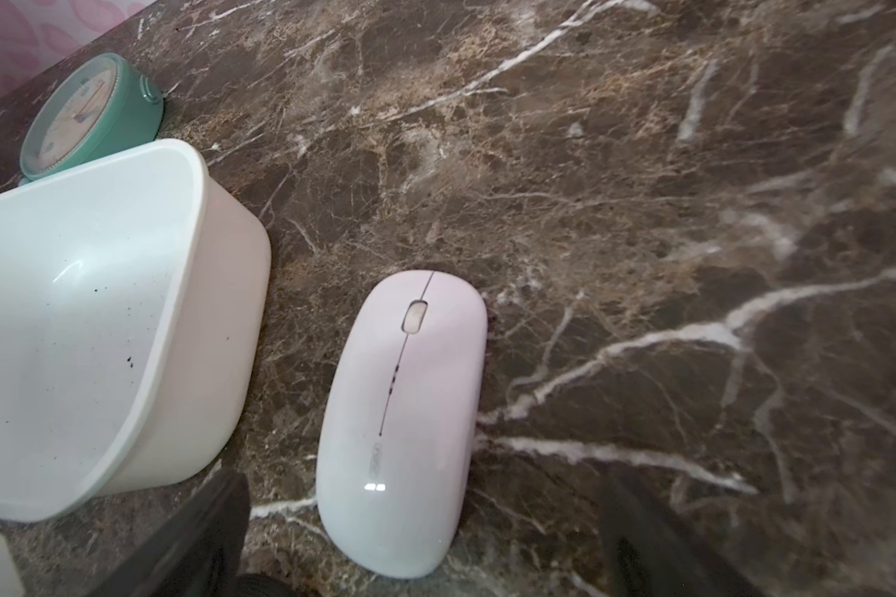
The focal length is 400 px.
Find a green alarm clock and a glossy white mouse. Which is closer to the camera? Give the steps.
Green alarm clock: at (99, 116), depth ~ 32.3 cm
Glossy white mouse: at (394, 452), depth ~ 14.3 cm
Comparison: 14.3 < 32.3
Answer: glossy white mouse
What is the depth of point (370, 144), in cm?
24.8
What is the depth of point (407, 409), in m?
0.15
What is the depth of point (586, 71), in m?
0.21
